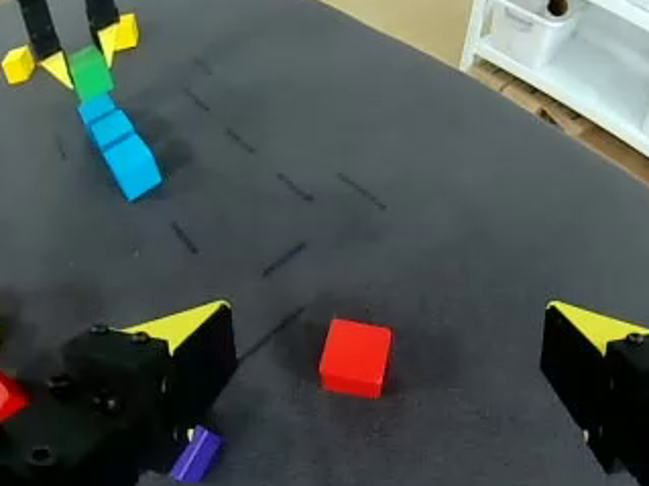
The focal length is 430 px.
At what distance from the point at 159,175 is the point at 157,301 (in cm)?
9.8

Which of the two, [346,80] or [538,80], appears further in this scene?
[538,80]

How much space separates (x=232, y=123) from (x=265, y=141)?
0.038 meters

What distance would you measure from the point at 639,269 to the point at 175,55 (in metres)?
0.469

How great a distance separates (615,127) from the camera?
1.157 m

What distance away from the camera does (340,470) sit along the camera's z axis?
7.83 inches

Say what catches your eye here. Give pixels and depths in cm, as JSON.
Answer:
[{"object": "red cube", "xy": [357, 354], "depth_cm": 20.4}]

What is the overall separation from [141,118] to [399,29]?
1.671 metres

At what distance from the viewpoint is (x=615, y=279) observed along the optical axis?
247 millimetres

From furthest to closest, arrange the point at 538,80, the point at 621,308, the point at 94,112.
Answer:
the point at 538,80
the point at 94,112
the point at 621,308

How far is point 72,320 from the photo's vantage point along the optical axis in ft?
0.802

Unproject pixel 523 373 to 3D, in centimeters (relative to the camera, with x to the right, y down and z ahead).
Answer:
(10.9, 7.9, 22.1)

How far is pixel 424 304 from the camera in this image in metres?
0.250

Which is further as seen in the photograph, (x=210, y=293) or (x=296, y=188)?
(x=296, y=188)

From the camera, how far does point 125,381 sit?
0.072 m

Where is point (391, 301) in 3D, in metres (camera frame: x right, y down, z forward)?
(0.039, 0.035, 0.252)

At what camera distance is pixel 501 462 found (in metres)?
0.194

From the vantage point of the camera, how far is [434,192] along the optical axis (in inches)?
11.68
